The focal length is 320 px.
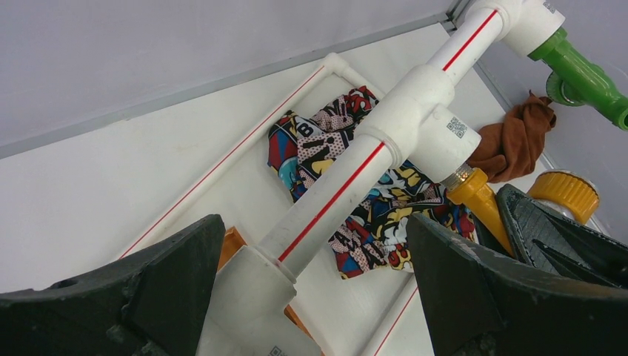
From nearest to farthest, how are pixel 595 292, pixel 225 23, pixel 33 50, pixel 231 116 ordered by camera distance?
1. pixel 595 292
2. pixel 33 50
3. pixel 225 23
4. pixel 231 116

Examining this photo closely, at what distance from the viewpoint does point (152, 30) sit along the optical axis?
0.466 meters

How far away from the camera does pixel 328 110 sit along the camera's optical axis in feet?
1.881

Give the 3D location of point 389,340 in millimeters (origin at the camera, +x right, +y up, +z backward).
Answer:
(112, -256, -504)

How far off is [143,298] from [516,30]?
0.283 metres

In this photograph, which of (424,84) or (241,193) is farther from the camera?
(241,193)

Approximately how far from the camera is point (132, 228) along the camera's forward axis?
495 mm

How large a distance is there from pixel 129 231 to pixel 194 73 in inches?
11.64

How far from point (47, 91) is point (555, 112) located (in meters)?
0.949

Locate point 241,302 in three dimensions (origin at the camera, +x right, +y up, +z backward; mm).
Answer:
(-31, -49, -126)

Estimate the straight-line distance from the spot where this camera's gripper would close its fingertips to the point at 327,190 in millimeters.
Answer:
15

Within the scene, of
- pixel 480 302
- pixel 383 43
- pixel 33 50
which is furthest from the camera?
pixel 383 43

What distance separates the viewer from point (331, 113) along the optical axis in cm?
57.1

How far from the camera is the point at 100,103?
1.759 ft

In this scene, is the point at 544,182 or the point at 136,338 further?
the point at 544,182

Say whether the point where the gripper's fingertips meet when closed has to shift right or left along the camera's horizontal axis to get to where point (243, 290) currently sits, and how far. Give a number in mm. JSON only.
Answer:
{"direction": "left", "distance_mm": 28}

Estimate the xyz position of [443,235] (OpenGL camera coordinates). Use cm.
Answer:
(4.3, -1.9, -11.0)

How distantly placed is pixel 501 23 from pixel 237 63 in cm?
49.4

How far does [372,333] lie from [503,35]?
0.442 meters

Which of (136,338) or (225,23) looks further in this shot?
(225,23)

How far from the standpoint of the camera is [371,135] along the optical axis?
0.170 meters

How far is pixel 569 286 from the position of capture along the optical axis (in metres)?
0.067

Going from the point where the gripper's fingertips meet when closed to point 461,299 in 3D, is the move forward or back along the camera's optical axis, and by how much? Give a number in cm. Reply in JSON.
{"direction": "back", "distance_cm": 5.6}

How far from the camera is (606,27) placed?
1.842ft

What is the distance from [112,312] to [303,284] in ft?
1.529

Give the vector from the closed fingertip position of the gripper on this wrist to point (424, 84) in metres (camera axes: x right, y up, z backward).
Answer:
(0.062, 0.073, -0.033)

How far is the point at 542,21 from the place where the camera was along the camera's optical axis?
22.9cm
